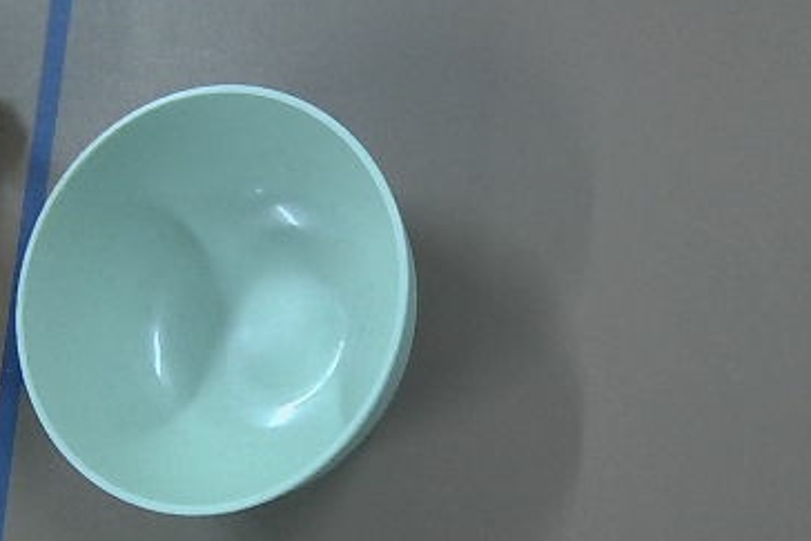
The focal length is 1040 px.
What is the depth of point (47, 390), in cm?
33.4
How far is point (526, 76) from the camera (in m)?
0.36
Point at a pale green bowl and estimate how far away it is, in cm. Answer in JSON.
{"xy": [219, 274], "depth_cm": 37.5}
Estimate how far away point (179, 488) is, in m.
0.33
